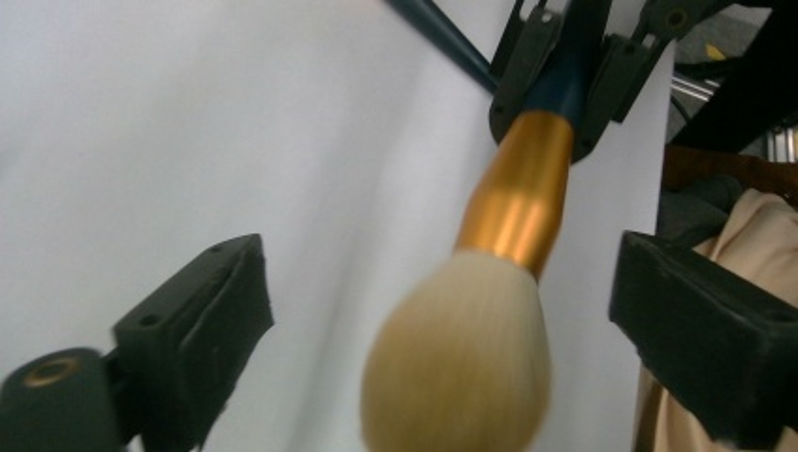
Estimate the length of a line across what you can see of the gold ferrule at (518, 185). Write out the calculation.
Physical size ≈ 2.0 cm
Opposite edges: (485, 173), (563, 202)
Size in pixels = sqrt((563 - 485)^2 + (202 - 173)^2) = 83 px
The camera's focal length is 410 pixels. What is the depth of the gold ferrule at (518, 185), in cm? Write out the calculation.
Distance from the camera = focal length * physical size / size in pixels = 410 * 2.0 / 83 = 9.9 cm
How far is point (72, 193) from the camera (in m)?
0.173
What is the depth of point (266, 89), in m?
0.205
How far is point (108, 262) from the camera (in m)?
0.167
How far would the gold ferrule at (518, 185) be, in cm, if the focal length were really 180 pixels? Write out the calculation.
Distance from the camera = focal length * physical size / size in pixels = 180 * 2.0 / 83 = 4.3 cm
